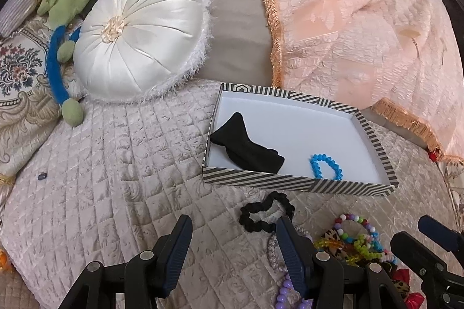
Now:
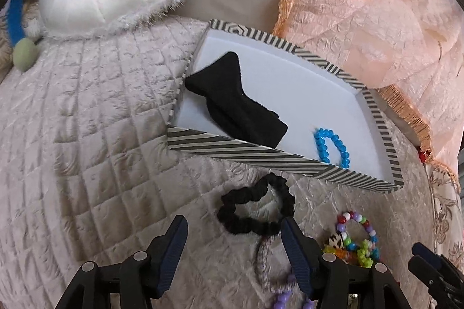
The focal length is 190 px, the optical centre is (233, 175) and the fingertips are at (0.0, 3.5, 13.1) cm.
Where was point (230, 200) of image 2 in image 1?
[246, 209]
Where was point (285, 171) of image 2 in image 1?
[286, 190]
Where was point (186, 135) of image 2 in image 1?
[214, 171]
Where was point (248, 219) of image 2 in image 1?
[260, 222]
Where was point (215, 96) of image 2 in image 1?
[230, 145]
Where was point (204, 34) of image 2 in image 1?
[218, 96]
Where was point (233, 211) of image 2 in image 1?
[248, 216]
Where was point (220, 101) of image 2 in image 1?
[234, 148]
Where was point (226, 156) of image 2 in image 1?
[243, 183]
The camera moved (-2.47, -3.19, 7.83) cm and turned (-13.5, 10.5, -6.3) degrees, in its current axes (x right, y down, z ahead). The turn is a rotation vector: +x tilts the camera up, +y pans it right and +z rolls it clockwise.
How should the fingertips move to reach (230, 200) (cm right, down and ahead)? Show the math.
Match in image 1: (246, 209)
Lens distortion: small
With the camera's turn undone = (246, 209) rotated by (13.5, -10.5, 6.3) degrees = (210, 163)
Disparity in y = 163 − 200 = -37 px
Pixels from centre = 163 − 175 = -12 px
Depth = (focal length × move down − pixels from centre × move ahead) / disparity = (190 × (-3.19) − (-12) × 7.83) / (-37) = (-606.1 − (-93.96)) / (-37) = -512.14 / (-37) = 13.8 cm
Right of the camera = (x − centre x) × depth / focal length = (230 − 233) × 13.8 / 190 = -0.2 cm
Down from the camera = (y − centre y) × depth / focal length = (200 − 175) × 13.8 / 190 = 1.8 cm
Offset = (right, down, depth) − fingertips = (-0.2, 1.8, 13.8) − (0.0, 3.5, 13.1) = (-0.2, -1.7, 0.7) cm
Between the fingers? maybe
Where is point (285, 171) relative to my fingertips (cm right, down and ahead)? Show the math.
Match in image 1: (286, 190)
Lens distortion: small
With the camera's turn undone = (286, 190) rotated by (13.5, -10.5, 6.3) degrees = (251, 149)
Disparity in x = 251 − 285 = -34 px
Pixels from centre = 251 − 233 = 18 px
Depth = (focal length × move right − pixels from centre × move ahead) / disparity = (190 × (-2.47) − 18 × 7.83) / (-34) = (-469.3 − 140.94) / (-34) = -610.24 / (-34) = 17.9 cm
Right of the camera = (x − centre x) × depth / focal length = (285 − 233) × 17.9 / 190 = 4.9 cm
Down from the camera = (y − centre y) × depth / focal length = (171 − 175) × 17.9 / 190 = -0.4 cm
Offset = (right, down, depth) − fingertips = (4.9, -0.4, 17.9) − (0.0, 3.5, 13.1) = (4.9, -3.9, 4.8) cm
Between the fingers? no
